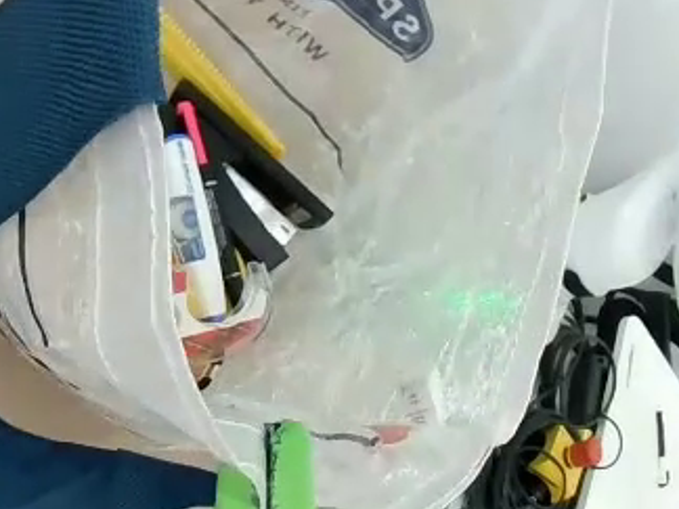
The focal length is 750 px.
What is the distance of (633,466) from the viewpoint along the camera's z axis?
1.034 m

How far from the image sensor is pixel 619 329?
116.6 cm

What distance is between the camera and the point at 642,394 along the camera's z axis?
1120 millimetres

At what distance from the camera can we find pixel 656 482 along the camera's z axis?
107.2 cm

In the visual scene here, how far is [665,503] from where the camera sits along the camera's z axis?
1.074 metres

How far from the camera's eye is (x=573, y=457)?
2.993 ft
